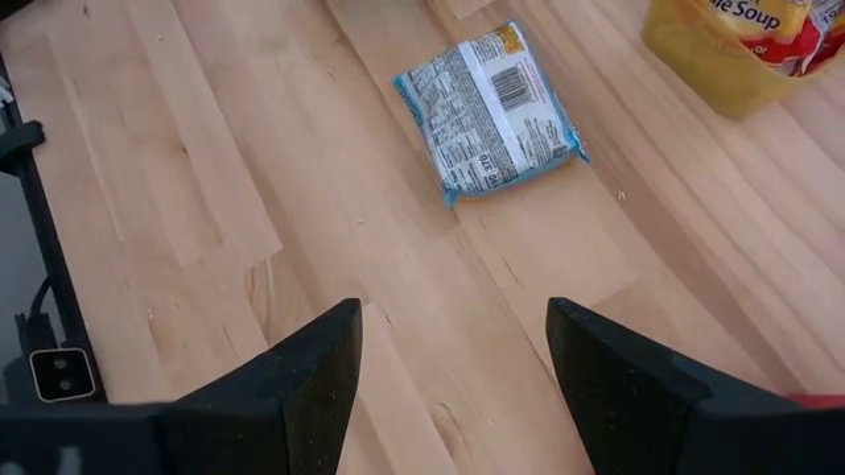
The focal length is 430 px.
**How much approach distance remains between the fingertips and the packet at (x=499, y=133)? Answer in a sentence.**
The along-axis distance from the fingertips to the packet at (x=499, y=133) works out to 0.227 m.

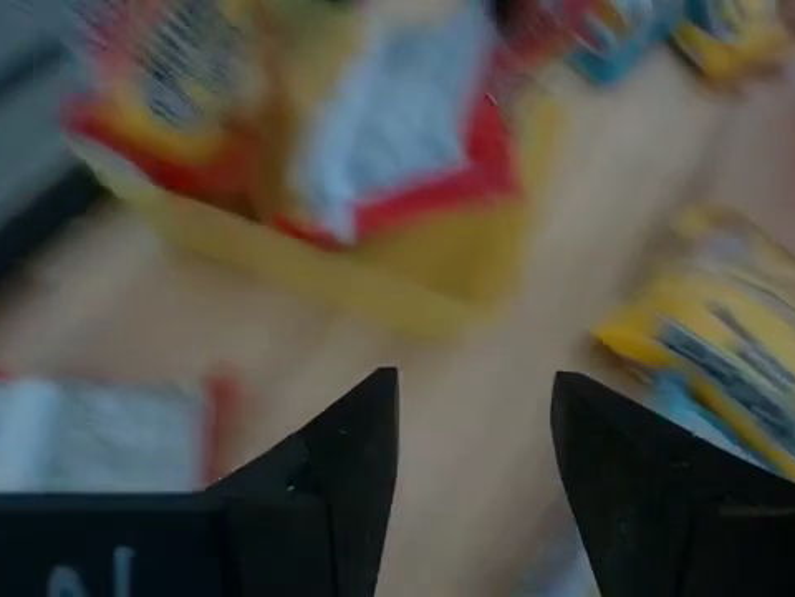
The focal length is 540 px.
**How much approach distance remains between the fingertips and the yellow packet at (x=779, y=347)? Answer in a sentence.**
The along-axis distance from the fingertips to the yellow packet at (x=779, y=347) works out to 0.134 m.

